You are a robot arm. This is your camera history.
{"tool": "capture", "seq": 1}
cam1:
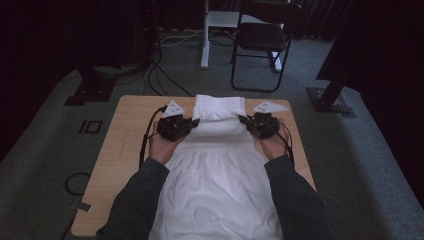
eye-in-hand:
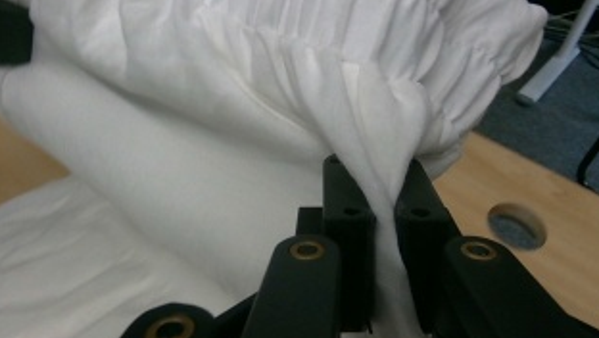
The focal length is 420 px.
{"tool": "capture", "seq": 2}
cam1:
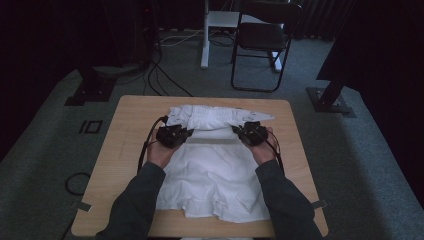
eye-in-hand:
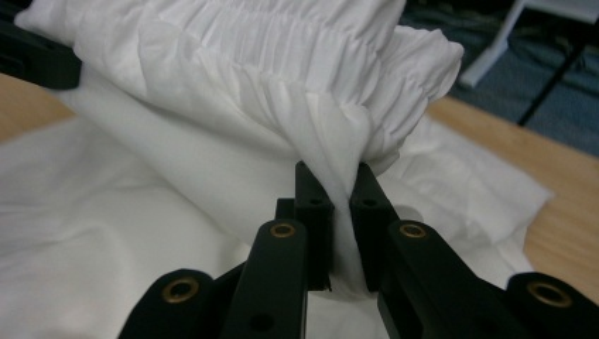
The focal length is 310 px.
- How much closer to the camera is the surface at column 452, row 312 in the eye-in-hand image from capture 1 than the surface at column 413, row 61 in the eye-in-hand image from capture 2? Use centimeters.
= 3.3
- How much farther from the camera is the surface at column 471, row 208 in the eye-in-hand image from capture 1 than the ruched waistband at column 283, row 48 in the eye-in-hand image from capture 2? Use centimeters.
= 25.8
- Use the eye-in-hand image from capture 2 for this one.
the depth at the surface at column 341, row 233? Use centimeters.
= 8.2
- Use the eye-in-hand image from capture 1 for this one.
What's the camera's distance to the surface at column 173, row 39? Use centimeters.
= 11.6
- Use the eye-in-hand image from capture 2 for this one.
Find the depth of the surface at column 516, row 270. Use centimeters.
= 22.7
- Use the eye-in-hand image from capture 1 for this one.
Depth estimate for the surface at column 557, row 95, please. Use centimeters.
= 151.4
